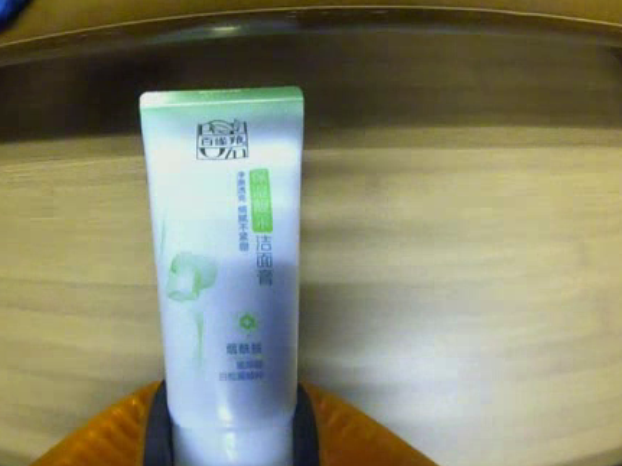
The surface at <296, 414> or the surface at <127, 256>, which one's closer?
The surface at <296, 414>.
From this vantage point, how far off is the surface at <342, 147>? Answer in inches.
Roughly 9.6 inches.
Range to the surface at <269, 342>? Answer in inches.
Roughly 4.8 inches.
